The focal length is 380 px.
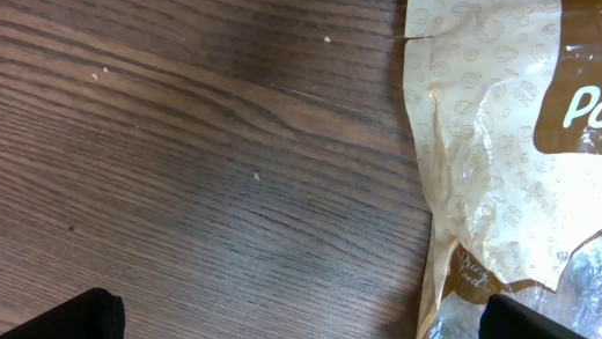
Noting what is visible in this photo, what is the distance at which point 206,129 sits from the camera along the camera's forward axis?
0.159 metres

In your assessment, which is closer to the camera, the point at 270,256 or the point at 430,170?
the point at 430,170

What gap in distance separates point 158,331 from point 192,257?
57 millimetres

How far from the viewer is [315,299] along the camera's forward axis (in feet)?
0.596

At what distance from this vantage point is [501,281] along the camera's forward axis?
131 millimetres

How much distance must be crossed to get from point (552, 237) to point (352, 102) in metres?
0.085

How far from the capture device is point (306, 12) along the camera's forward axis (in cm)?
13.9

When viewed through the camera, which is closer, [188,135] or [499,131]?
[499,131]

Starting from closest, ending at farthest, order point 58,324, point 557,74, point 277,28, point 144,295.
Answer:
point 58,324
point 557,74
point 277,28
point 144,295

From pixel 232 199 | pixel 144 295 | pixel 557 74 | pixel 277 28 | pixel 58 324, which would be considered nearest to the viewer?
pixel 58 324

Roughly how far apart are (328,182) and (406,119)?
0.134 ft

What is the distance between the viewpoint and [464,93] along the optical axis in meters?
0.124

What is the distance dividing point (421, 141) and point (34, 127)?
17.2 centimetres

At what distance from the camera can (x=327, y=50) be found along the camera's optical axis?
14.2 cm

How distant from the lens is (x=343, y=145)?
0.505ft

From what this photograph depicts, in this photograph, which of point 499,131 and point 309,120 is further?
point 309,120

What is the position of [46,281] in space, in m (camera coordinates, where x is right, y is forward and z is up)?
(-0.141, 0.203, -0.062)

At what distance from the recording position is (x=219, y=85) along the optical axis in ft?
0.500

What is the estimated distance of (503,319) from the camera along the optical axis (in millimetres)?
86

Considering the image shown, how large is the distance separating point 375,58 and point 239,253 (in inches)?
4.20

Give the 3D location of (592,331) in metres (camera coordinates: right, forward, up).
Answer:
(0.107, 0.136, -0.059)

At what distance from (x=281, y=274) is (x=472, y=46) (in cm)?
12.5

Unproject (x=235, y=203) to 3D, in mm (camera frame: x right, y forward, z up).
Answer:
(-30, 170, -15)
